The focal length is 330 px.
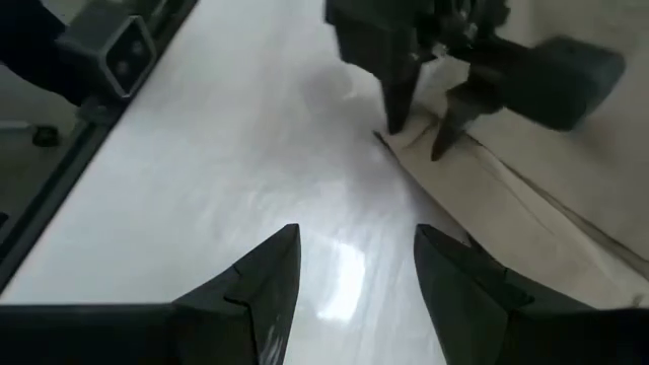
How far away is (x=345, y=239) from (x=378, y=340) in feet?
0.249

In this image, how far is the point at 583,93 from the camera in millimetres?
153

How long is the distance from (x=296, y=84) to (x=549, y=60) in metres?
0.186

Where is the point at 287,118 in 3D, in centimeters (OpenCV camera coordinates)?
(-3.3, -5.4, 27.0)

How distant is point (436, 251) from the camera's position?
0.283 ft

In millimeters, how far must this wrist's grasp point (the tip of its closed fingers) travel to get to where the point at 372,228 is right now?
156

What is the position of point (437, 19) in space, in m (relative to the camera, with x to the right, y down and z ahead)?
(0.048, -0.072, 0.143)

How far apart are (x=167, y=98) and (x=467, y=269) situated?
260mm

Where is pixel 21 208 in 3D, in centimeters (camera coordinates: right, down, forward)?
(-20.0, 1.6, 21.1)

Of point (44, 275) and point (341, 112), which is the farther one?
point (341, 112)

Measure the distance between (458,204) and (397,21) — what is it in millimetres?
176

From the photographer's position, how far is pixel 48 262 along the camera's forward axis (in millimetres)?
203

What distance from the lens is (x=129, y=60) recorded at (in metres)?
0.239

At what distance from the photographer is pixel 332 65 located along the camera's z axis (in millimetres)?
297

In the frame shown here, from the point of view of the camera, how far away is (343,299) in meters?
0.238

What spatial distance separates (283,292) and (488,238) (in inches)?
9.44

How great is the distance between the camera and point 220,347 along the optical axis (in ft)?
0.150

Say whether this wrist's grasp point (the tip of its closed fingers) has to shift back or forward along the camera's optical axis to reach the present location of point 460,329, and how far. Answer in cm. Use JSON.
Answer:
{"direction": "back", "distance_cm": 3.4}

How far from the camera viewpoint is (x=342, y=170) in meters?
0.269

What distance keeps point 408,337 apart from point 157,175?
218 millimetres

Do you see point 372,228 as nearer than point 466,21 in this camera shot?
No

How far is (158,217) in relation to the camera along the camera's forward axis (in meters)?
0.225

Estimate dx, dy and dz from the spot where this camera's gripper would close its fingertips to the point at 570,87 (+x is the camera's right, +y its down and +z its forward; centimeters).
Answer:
(10.6, -6.5, 4.7)

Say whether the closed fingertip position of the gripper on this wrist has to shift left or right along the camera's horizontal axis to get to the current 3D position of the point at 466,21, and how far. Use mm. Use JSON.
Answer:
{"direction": "right", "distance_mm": 55}

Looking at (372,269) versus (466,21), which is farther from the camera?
(372,269)
